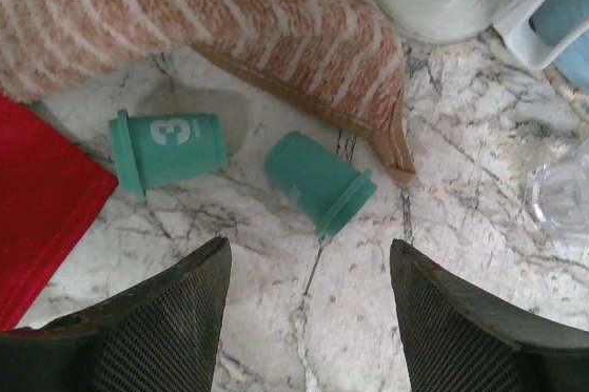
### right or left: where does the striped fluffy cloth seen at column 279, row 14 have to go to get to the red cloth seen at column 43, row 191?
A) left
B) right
A

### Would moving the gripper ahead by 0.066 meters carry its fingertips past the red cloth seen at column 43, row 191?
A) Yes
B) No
A

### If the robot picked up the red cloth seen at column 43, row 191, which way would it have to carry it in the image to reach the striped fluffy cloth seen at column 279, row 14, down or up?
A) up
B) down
A

